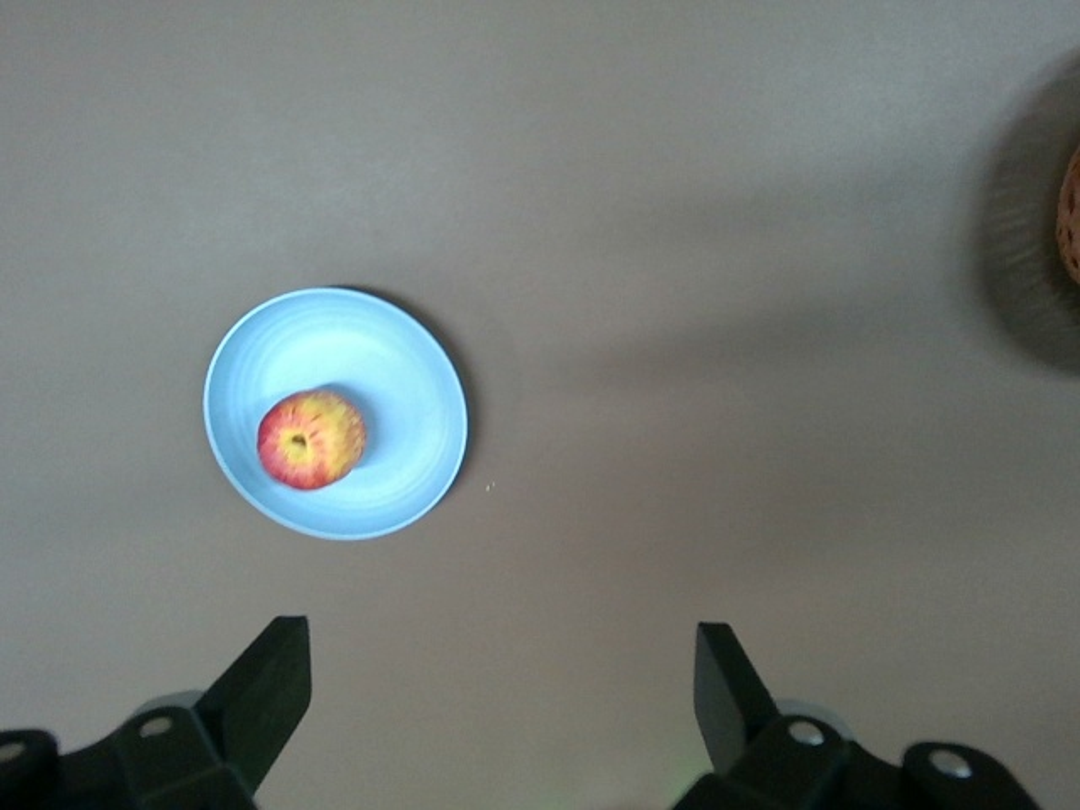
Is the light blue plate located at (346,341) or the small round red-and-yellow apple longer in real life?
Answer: the light blue plate
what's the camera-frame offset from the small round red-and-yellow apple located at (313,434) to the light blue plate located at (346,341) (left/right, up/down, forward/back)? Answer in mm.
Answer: right by 11 mm, up by 69 mm and forward by 40 mm
